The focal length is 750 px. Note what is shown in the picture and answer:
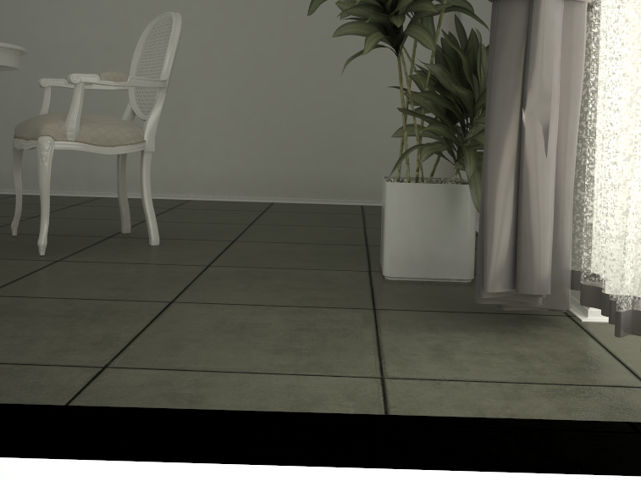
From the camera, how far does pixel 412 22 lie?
2497 mm

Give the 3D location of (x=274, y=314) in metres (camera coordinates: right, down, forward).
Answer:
(-0.13, 0.21, 2.21)

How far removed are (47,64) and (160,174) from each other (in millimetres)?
1109

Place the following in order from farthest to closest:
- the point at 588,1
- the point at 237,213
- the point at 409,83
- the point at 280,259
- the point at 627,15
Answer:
the point at 237,213 → the point at 280,259 → the point at 409,83 → the point at 588,1 → the point at 627,15

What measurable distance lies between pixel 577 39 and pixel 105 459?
1562mm

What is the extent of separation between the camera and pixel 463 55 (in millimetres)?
2495

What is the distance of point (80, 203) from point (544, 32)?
11.9ft

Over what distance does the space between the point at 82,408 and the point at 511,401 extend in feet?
3.10

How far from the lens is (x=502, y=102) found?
1990 millimetres

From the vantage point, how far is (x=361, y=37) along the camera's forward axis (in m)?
5.06

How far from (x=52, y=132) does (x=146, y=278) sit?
791mm

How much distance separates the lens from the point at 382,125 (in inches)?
203

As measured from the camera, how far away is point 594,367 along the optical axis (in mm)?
1801

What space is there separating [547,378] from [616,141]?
1.88 feet

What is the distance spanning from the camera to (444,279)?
273 centimetres

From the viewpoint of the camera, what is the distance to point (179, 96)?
17.0 ft

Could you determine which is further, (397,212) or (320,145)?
(320,145)

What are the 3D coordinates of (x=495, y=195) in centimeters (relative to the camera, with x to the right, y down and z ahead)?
(47, -12, 201)

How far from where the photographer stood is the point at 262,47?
5.10 m

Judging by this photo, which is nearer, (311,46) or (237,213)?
(237,213)

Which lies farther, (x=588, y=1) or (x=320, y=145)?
(x=320, y=145)

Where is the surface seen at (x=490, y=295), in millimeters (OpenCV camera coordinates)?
(465, 148, 2070)

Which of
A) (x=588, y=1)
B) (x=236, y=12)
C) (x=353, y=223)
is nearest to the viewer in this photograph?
(x=588, y=1)
